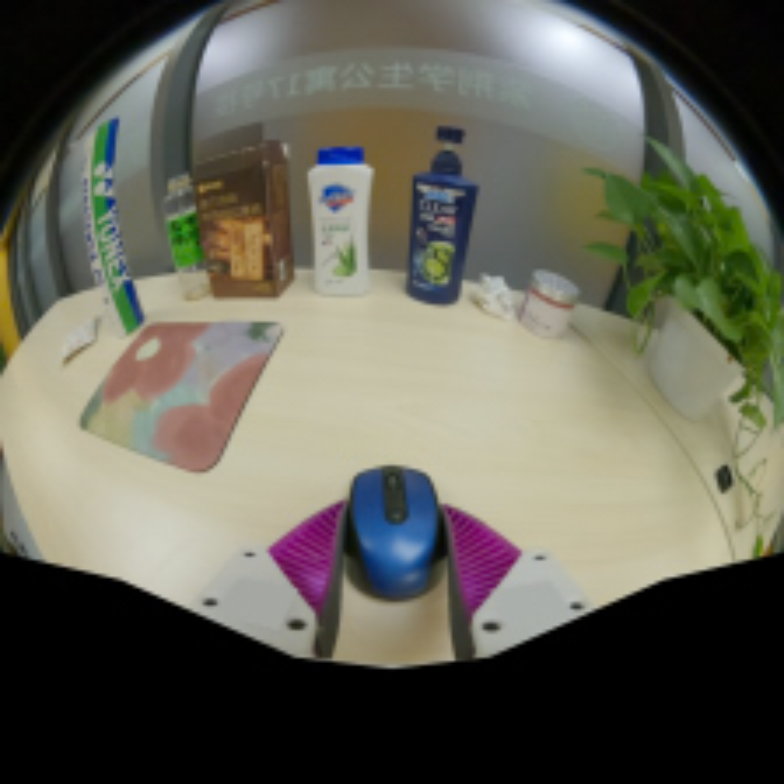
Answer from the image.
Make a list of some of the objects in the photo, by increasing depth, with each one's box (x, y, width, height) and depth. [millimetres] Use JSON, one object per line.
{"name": "floral mouse pad", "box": [80, 322, 204, 150], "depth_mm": 259}
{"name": "brown box", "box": [196, 140, 98, 158], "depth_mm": 288}
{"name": "white bottle", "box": [308, 147, 66, 151], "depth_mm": 292}
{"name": "dark blue pump bottle", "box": [406, 126, 74, 178], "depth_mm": 295}
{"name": "clear green-label bottle", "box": [164, 175, 46, 126], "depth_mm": 296}
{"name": "white jar", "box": [518, 270, 63, 70], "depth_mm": 337}
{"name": "crumpled white tissue", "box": [472, 276, 42, 42], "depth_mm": 383}

